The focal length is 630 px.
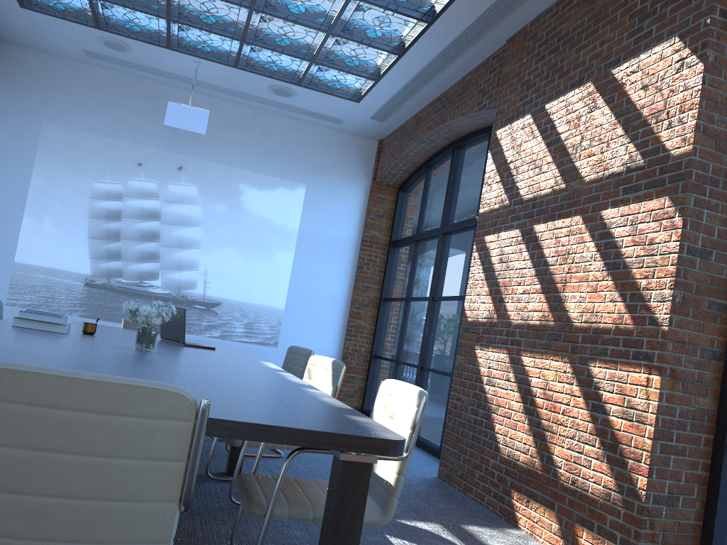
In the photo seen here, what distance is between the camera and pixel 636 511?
3275mm

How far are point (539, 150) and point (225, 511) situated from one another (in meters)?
3.43

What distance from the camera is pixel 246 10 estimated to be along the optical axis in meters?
6.07

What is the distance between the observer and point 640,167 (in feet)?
12.2

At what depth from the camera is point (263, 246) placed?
879 centimetres

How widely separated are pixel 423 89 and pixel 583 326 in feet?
13.7

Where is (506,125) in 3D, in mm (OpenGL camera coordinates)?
(1242, 1491, -5463)

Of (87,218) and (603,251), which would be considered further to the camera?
(87,218)

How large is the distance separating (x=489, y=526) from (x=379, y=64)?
15.8 ft

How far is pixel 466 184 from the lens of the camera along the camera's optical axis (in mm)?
7211

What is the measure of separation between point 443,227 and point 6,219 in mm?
5416

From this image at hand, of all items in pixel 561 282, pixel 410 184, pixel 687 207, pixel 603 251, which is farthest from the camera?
pixel 410 184

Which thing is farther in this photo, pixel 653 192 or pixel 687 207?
pixel 653 192

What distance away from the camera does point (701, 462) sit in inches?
132

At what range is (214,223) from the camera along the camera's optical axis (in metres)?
8.59

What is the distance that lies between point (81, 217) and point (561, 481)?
22.3ft

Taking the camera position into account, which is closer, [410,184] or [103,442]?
[103,442]

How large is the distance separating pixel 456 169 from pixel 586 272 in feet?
12.4

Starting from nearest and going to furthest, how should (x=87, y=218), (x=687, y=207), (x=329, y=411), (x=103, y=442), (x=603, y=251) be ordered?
(x=103, y=442)
(x=329, y=411)
(x=687, y=207)
(x=603, y=251)
(x=87, y=218)

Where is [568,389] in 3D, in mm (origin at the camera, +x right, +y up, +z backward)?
(1301, -582, -3995)

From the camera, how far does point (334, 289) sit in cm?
908

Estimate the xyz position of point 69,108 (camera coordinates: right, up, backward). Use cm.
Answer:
(-378, 243, -808)

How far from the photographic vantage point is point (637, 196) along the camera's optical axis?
146 inches
